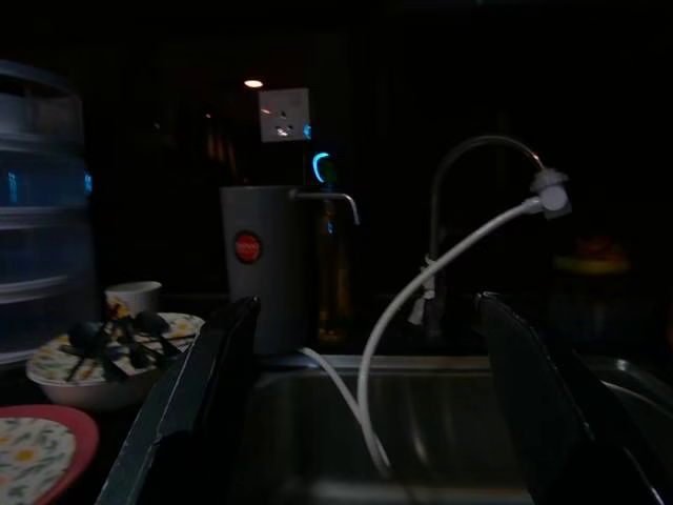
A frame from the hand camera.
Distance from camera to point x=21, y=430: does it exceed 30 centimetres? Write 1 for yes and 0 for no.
1
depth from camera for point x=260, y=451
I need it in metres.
0.530 metres
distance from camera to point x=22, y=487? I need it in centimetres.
30.1 centimetres
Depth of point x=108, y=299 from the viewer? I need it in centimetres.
66.0 centimetres
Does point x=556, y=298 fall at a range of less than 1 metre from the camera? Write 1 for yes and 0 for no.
1
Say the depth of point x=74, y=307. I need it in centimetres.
64.8 centimetres
